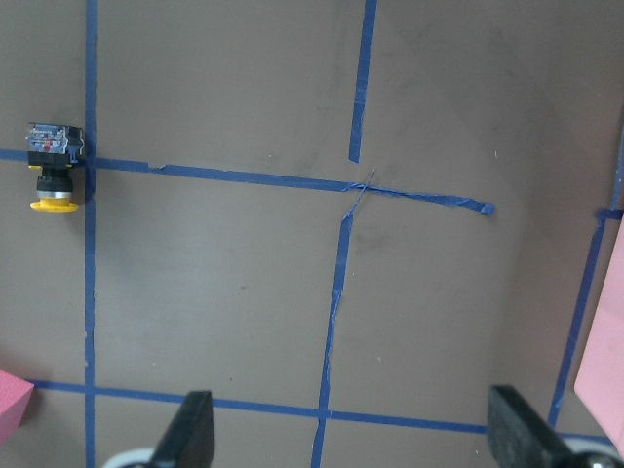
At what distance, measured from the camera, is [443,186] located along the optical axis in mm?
417

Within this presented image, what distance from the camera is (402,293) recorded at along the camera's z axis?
0.438m

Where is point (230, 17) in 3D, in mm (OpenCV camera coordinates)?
(-71, -189, 391)

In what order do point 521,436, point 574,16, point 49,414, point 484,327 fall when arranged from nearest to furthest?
point 521,436, point 574,16, point 484,327, point 49,414

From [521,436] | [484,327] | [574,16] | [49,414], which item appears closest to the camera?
[521,436]

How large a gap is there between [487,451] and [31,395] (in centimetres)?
48.0

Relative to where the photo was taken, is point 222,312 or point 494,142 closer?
point 494,142

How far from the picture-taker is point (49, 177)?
0.395m

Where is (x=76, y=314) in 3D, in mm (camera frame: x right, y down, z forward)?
(-236, 79, 451)

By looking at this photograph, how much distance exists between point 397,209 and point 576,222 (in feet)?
0.549

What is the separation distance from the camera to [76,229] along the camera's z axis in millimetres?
434

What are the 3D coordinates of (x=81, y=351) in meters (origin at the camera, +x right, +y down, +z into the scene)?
(-0.236, 0.118, 0.459)

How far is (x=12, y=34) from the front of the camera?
15.68 inches

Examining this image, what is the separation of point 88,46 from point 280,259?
0.841ft

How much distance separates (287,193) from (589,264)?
0.294m

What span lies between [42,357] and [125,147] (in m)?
0.235

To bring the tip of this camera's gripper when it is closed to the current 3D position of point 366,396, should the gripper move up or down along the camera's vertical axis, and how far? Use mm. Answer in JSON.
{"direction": "down", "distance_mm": 106}

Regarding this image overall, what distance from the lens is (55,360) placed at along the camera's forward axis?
0.462 metres

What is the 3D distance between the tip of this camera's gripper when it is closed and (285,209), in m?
0.279

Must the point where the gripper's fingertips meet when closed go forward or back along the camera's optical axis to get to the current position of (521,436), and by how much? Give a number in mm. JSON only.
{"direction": "back", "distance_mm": 39}

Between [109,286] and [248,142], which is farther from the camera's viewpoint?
[109,286]

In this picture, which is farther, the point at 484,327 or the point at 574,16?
the point at 484,327

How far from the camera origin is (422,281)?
1.428ft

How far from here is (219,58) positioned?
1.307ft

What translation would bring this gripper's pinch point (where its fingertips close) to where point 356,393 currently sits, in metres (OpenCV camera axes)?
(0.032, 0.103, 0.301)

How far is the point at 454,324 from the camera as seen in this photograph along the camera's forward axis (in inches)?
17.45

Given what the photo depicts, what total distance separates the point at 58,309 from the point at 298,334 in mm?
241
